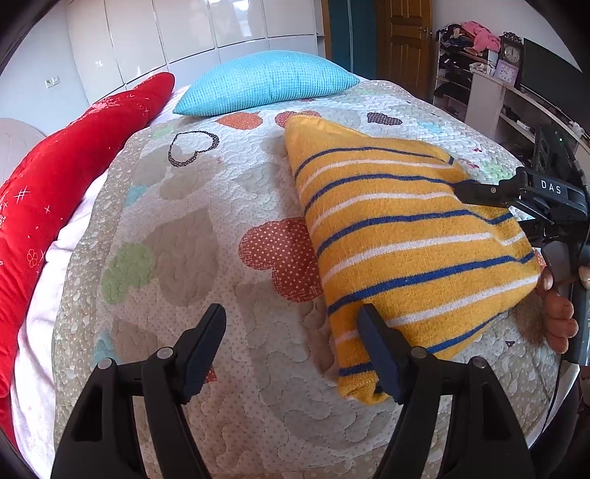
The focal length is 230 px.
Could you tell me how far apart the blue pillow at pixel [269, 83] and the yellow sweater at pixel [406, 236] really are? A rough figure will do.
approx. 464 millimetres

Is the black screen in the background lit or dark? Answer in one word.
Dark

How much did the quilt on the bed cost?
I can't tell the quilt's price from the photo.

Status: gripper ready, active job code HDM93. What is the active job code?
The active job code is HDM93.

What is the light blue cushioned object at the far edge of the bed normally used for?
Resting your head on

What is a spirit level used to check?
A spirit level is used to check whether a surface is perfectly horizontal or vertical.

